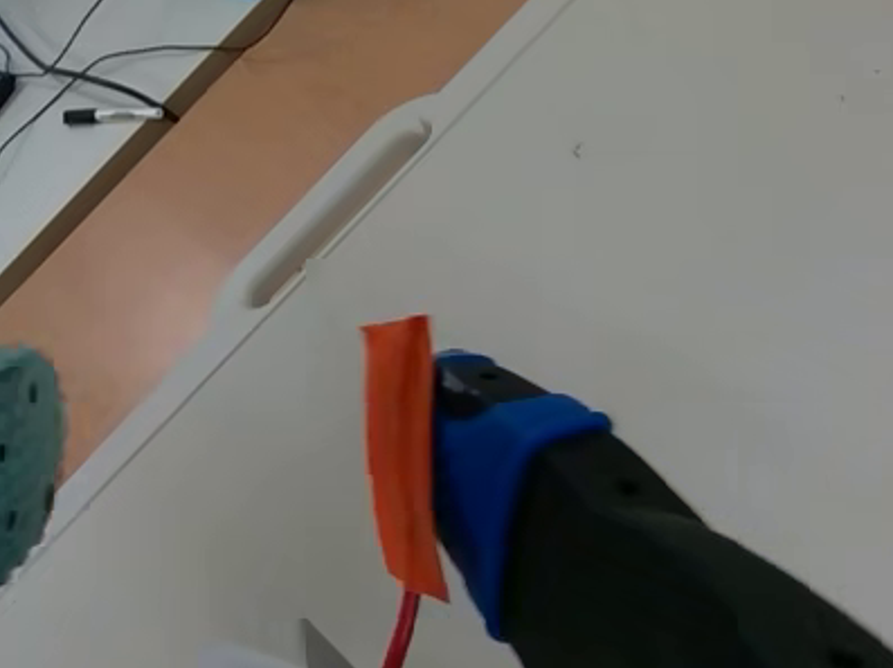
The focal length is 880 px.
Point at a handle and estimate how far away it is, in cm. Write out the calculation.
Pixel: (399, 136)
Endpoints: (226, 311), (433, 104)
Span in the image = sqrt((433 - 226)**2 + (311 - 104)**2) = 293 px
True span ~ 12.2 cm
Distance = focal length * true span / span in the image = 880 * 12.2 / 293 = 36.6 cm
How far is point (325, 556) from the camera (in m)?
0.290
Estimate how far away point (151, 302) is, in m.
0.736
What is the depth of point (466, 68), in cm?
36.1
